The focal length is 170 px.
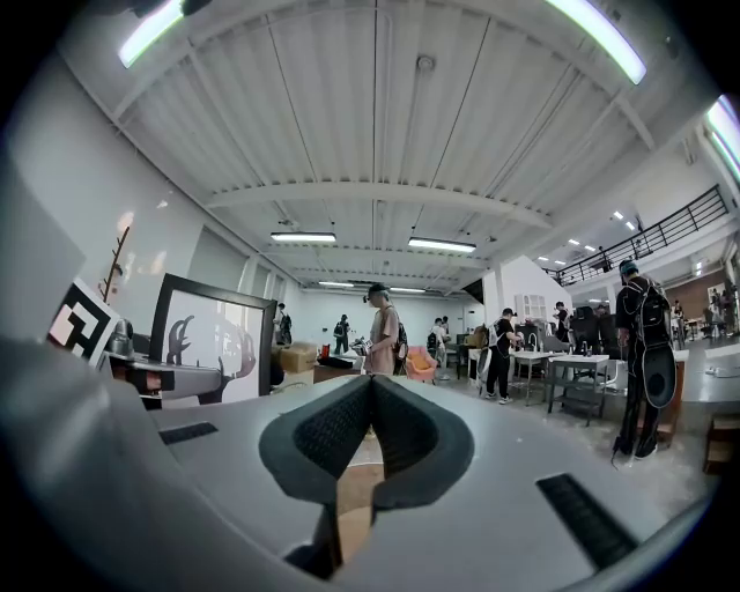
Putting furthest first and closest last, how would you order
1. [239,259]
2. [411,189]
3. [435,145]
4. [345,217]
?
1. [239,259]
2. [345,217]
3. [411,189]
4. [435,145]

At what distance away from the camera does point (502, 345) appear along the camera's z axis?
2.22 metres

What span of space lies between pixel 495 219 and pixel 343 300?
13.013 feet

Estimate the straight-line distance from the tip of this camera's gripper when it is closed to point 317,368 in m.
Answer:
1.74

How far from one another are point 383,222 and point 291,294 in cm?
342.2

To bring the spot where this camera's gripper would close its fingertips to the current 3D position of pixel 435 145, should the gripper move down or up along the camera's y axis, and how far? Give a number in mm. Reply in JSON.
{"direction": "up", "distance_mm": 1465}

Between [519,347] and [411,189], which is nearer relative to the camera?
[411,189]

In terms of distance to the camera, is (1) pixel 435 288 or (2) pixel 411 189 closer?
(2) pixel 411 189

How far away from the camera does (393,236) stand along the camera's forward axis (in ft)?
10.46

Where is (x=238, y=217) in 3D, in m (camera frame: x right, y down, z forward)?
(-2.498, -1.341, 2.668)

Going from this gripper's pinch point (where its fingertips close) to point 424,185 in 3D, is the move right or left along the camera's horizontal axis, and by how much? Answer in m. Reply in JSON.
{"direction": "right", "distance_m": 0.657}

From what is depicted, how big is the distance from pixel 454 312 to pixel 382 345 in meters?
3.95

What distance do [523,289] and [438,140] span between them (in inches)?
157.61

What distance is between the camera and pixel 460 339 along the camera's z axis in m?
4.50

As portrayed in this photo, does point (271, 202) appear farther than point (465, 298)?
No

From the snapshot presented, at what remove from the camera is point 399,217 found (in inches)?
102.99

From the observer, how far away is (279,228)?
3.07m

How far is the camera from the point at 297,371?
11.878 feet

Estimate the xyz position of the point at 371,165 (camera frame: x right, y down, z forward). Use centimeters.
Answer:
(-0.4, -137.9, 171.0)

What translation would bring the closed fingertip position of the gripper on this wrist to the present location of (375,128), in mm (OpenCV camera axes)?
(36, -1533, 1163)

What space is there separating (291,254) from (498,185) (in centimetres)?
415.5

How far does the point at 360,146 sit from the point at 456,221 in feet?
5.97

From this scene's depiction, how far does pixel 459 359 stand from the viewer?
3.91m

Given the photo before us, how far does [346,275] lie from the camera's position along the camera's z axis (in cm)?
475.6

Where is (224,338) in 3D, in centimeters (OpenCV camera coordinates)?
(-18.0, 6.0, 17.2)

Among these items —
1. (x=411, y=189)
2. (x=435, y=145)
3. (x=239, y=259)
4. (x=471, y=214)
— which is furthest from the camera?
(x=239, y=259)

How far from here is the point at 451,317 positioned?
4737mm
